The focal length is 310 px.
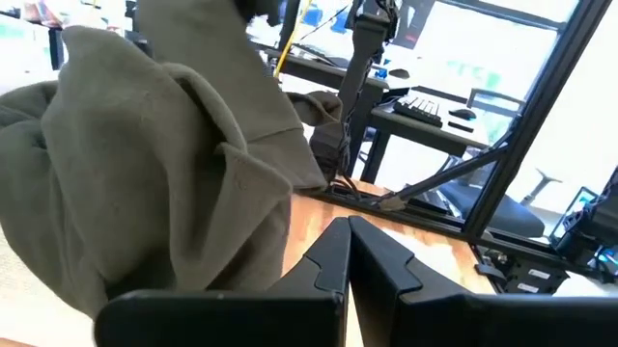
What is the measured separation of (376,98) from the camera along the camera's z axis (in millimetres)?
973

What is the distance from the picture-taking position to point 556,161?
2.853m

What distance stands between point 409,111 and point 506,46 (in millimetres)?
2665

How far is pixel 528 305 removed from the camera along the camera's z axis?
1.31 inches

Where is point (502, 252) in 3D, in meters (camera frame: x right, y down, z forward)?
(0.466, 0.184, 0.757)

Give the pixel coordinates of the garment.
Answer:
[165,173]

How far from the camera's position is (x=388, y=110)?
3.331ft

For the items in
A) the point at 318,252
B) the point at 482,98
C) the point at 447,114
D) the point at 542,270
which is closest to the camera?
the point at 318,252

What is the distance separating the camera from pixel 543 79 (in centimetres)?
60.7

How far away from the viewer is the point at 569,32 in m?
0.565

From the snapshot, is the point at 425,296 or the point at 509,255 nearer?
the point at 425,296

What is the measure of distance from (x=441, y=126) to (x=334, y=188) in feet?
1.504

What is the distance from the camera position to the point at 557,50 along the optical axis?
58.2cm

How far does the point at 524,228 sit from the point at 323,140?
1.575 metres

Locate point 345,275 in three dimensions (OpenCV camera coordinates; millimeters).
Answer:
(7, 20, 65)

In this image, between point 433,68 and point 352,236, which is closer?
point 352,236

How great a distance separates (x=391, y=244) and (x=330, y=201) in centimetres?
69.1

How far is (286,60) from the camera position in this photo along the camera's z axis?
1077 mm
